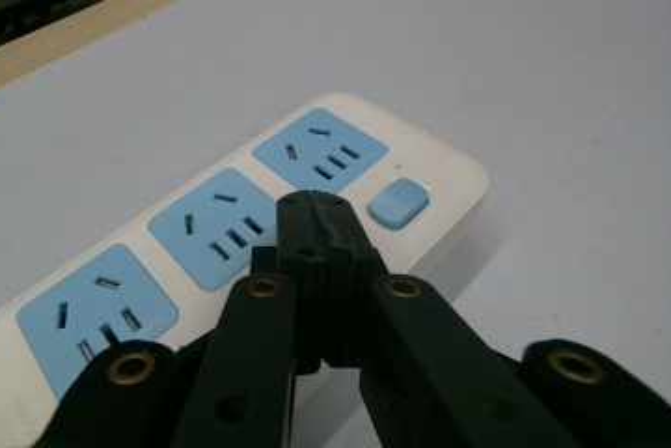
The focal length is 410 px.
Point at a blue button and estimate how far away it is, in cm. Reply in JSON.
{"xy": [397, 202], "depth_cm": 11.9}
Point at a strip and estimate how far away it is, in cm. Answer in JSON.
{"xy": [446, 172], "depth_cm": 12.6}
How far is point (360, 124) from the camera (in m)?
0.144
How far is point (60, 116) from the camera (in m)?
0.207
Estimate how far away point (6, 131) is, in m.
0.203
